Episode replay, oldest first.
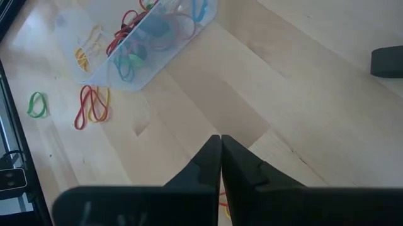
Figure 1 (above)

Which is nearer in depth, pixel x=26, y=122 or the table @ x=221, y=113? table @ x=221, y=113
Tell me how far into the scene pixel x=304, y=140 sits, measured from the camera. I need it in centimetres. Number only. 19.7
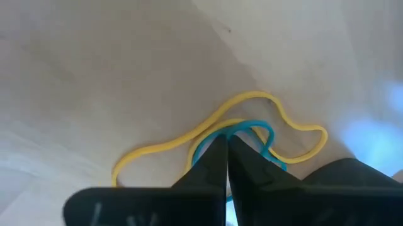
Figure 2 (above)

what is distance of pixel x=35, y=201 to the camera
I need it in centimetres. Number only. 8.5
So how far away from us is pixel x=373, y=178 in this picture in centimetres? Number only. 13.4
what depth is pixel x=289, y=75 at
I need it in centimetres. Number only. 8.4
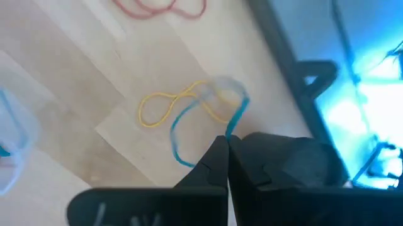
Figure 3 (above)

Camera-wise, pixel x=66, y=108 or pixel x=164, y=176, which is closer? pixel x=66, y=108
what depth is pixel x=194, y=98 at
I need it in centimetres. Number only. 25.9
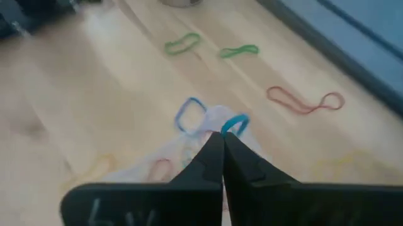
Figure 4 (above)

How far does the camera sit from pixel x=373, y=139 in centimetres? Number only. 34.1
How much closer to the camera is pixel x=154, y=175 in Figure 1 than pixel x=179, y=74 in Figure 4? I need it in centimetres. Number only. 10.7
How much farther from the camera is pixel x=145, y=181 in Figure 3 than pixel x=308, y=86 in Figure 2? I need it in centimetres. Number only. 16.4
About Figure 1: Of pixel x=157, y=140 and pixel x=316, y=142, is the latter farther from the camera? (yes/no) No
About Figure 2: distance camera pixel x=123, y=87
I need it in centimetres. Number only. 6.7
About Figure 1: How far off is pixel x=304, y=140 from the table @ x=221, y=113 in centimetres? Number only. 9.2
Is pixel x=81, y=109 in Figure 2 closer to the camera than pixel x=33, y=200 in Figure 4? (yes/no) Yes
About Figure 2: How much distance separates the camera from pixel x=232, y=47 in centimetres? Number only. 7.0
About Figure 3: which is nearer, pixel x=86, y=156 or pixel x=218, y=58 pixel x=86, y=156
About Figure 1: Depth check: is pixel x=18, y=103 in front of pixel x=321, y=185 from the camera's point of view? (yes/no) No
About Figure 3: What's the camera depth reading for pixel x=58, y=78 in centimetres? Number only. 19.5
